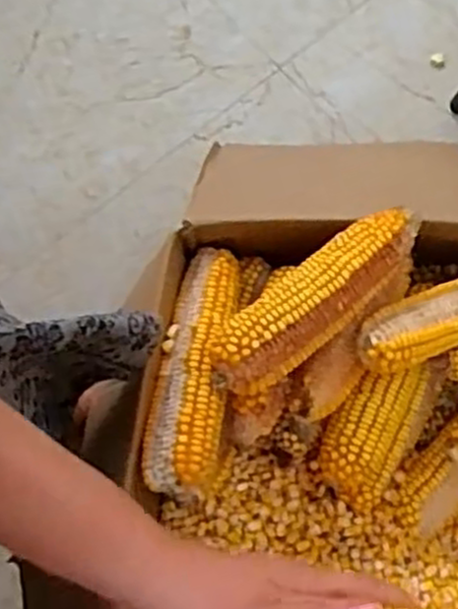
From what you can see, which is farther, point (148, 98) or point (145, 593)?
point (148, 98)

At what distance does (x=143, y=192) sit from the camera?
3.031 ft

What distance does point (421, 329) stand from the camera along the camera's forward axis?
57.1cm

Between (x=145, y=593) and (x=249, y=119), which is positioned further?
(x=249, y=119)

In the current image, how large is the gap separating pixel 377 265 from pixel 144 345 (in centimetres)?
17.9

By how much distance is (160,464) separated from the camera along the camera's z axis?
21.52 inches

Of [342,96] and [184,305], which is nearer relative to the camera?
[184,305]

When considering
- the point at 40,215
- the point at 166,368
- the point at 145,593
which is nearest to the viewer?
the point at 145,593

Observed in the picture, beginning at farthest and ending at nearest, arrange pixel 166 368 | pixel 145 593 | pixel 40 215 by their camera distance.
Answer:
pixel 40 215 → pixel 166 368 → pixel 145 593

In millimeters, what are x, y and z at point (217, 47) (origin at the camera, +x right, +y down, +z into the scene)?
(-15, -326, 976)

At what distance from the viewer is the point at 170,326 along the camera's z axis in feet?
1.99

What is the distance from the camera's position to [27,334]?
1.503 feet

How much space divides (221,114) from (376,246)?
0.46 m

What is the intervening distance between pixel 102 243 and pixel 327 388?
42.0 centimetres

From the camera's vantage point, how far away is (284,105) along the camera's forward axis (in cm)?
95.6

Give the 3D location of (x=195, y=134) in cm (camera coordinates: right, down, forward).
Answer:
(-4.0, -20.8, 94.2)

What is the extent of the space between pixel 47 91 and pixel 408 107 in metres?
0.44

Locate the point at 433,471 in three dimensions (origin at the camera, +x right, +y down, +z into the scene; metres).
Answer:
(0.168, 0.138, 0.632)

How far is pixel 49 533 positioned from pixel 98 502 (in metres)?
0.03

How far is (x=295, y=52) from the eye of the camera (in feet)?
3.15

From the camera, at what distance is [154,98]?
3.159 ft

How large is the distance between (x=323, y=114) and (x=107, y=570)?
714mm

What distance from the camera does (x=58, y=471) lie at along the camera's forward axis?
0.37 metres
